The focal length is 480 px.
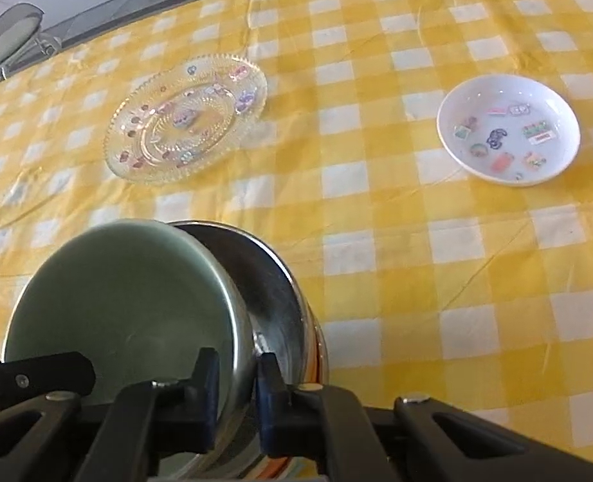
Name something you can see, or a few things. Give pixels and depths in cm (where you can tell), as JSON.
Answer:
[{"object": "clear glass plate", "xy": [186, 127]}, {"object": "pale green bowl", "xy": [125, 304], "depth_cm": 15.9}, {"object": "stool", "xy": [12, 37], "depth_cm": 120.2}, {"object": "small white dish", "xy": [507, 130], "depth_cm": 28.4}, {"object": "orange-striped bowl", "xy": [314, 349]}, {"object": "steel bowl", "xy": [276, 291]}]

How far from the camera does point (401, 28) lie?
36.9 cm

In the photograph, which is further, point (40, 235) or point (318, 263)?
point (40, 235)

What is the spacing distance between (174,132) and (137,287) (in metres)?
0.24

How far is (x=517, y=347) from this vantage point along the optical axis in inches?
8.60

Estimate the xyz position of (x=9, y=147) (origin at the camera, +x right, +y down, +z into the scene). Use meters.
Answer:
(-0.309, -0.104, 0.452)

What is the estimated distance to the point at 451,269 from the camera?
25.1 centimetres

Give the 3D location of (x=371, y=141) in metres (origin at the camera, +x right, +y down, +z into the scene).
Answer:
(0.050, -0.065, 0.313)

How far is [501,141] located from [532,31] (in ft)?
0.44

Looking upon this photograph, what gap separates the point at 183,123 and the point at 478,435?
343 millimetres

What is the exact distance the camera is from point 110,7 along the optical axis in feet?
4.93

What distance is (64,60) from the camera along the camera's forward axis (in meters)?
0.52

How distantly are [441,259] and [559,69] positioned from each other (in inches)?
7.35

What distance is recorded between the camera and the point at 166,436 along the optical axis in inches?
3.36

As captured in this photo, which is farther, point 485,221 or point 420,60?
point 420,60

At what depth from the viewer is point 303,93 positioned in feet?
1.17

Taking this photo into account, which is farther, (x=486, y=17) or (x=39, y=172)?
(x=39, y=172)

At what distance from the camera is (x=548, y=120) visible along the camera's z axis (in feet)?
0.91
